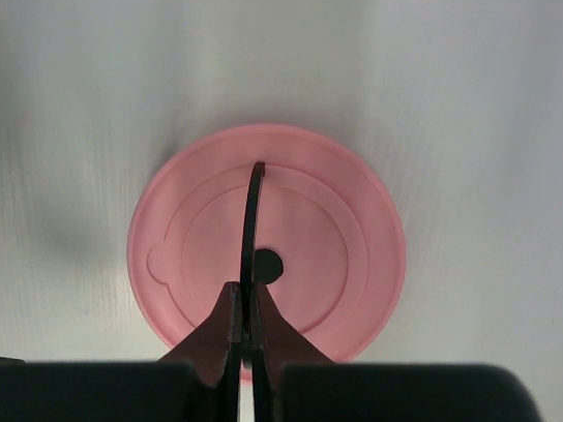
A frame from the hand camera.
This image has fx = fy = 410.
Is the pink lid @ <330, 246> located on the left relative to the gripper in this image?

no

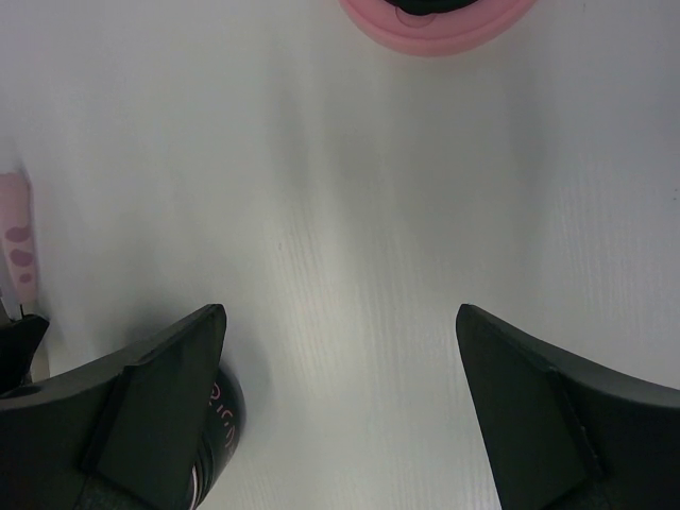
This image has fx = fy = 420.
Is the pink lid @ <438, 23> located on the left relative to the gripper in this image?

no

